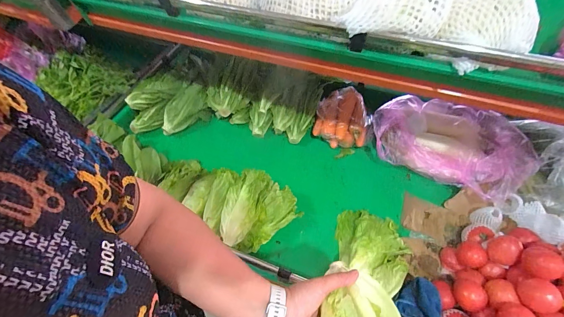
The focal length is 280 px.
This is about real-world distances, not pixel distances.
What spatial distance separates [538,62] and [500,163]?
0.456 metres

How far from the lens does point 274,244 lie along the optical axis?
2.616ft

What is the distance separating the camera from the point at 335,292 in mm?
387

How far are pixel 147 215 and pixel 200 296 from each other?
124 millimetres

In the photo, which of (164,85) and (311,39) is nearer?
(311,39)

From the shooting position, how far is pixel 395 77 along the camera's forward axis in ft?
1.908

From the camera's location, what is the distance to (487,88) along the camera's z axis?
1.724 ft

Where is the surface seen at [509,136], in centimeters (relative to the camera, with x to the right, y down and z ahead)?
(70.3, -6.9, 85.5)

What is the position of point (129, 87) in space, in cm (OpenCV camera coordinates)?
(-61.7, -28.9, 112.0)

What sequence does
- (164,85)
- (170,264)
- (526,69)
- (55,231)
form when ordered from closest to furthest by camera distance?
1. (55,231)
2. (170,264)
3. (526,69)
4. (164,85)

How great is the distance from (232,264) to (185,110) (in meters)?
0.827

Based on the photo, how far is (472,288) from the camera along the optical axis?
2.157 feet

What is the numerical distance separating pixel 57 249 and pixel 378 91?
1.121 m

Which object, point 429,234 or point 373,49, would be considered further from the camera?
point 429,234

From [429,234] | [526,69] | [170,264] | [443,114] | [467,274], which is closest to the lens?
[170,264]

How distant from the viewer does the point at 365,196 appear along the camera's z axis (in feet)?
3.644

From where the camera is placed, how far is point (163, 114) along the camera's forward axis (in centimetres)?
105.4

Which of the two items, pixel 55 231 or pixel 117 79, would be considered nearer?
pixel 55 231

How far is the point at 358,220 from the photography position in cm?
80.8

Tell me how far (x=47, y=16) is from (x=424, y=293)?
1.263 metres

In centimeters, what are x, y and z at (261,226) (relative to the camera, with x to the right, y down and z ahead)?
(-5.6, 18.5, 75.1)

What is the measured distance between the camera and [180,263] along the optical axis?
0.347 meters

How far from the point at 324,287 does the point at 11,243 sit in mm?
325
